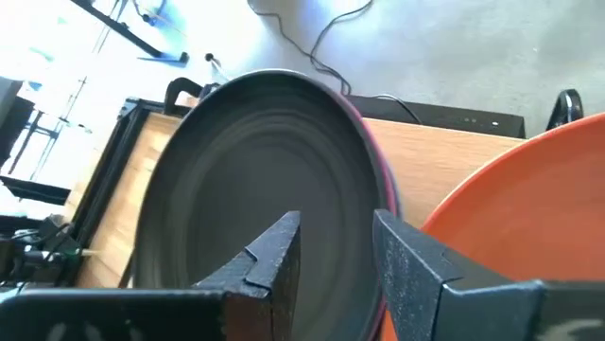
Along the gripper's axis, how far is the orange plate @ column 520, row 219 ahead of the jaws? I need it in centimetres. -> 2.2
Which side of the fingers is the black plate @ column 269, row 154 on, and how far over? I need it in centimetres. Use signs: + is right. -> -3.6
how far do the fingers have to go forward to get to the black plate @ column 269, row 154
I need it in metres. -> 0.095
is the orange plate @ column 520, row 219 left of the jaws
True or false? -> False.
